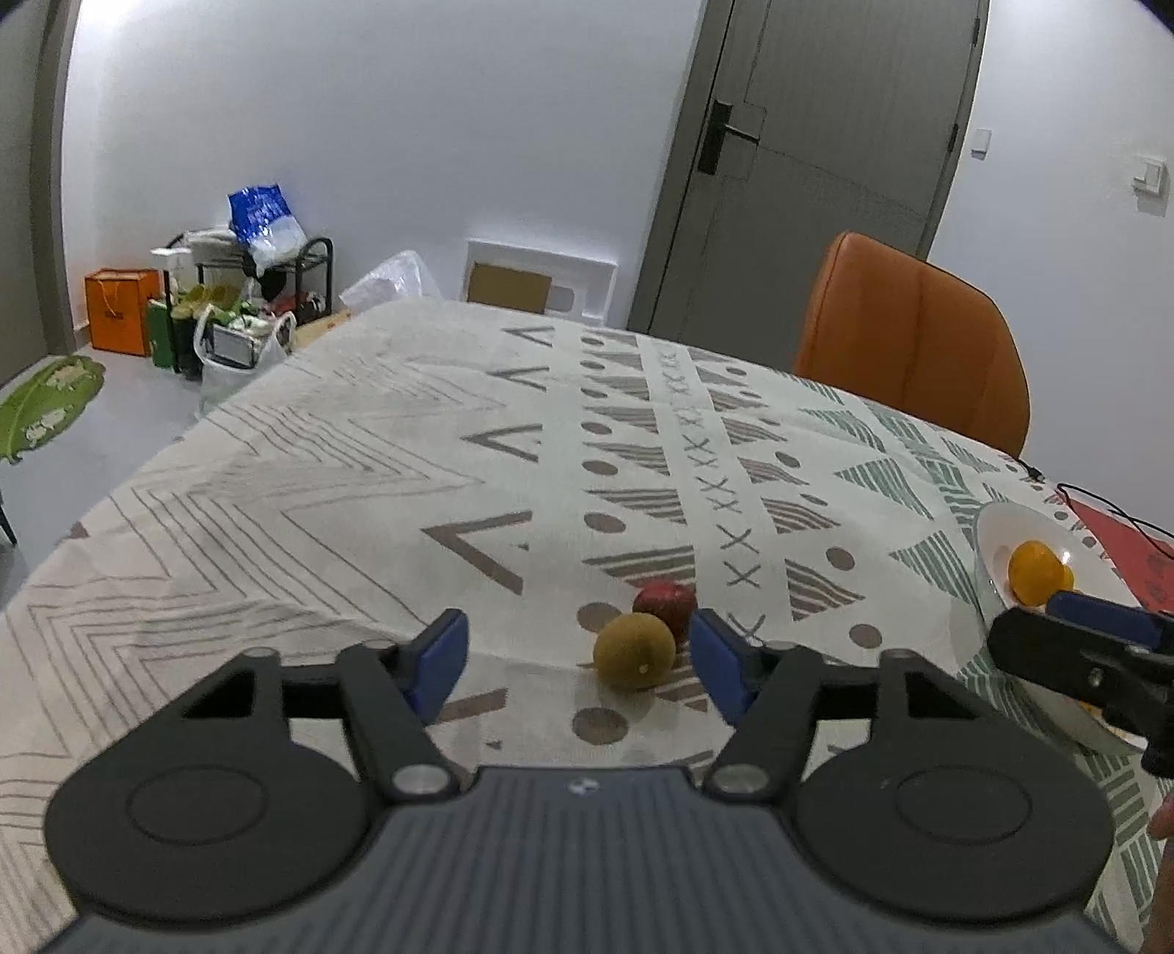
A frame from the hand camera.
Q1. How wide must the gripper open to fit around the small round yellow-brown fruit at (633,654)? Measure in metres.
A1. 0.028

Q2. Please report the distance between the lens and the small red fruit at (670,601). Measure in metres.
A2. 0.195

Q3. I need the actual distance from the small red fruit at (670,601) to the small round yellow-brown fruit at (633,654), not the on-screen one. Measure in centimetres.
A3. 3.1

